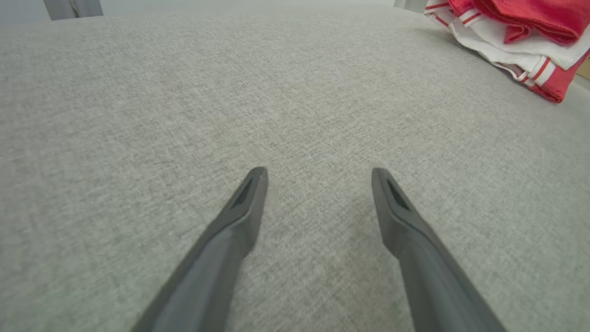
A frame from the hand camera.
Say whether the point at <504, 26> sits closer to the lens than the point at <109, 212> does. No.
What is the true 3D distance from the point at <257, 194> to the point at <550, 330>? roughly 12.0 cm
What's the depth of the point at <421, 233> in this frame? 7.3 cm, roughly.
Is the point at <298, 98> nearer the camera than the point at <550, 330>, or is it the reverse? The closer one is the point at <550, 330>.
